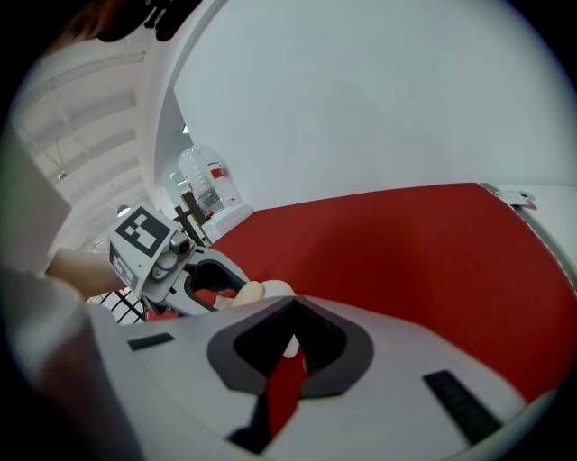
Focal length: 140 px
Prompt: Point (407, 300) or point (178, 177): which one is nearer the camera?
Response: point (407, 300)

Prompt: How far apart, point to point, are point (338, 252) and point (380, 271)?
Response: 98 mm

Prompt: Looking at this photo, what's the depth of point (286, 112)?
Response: 485 mm

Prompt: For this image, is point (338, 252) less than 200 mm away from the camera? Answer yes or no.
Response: no

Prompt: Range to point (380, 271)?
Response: 204 mm

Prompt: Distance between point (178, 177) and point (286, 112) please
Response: 5186 mm

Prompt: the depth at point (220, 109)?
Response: 618 mm

